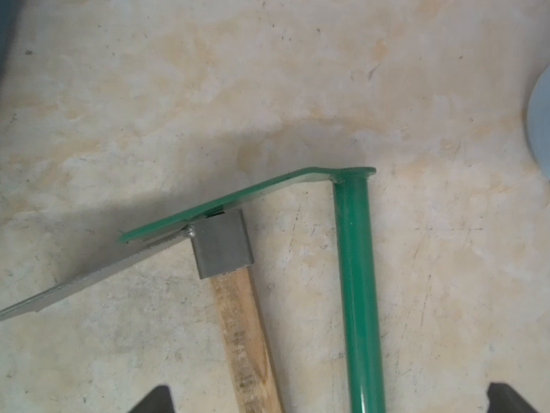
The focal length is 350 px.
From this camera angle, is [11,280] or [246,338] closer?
[246,338]

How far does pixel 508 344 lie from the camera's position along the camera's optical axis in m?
0.214

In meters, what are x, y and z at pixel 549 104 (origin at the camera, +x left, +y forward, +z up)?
(-0.172, 0.194, 0.060)

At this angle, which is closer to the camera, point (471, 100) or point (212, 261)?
point (212, 261)

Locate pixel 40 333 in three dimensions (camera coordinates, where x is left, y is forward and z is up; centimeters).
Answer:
(13.4, 23.7, -6.8)

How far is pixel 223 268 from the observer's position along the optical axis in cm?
20.0

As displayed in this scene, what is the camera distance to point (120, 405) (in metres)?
0.232

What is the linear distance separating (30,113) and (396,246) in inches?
9.44

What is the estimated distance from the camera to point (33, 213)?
240 millimetres

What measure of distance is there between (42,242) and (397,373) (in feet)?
0.754

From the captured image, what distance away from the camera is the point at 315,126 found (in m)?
0.230

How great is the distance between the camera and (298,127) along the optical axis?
231 mm

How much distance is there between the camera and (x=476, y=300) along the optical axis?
217mm

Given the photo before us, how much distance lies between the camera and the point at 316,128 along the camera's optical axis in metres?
0.230

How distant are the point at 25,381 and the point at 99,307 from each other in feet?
0.181

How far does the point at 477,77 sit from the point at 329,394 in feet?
0.720
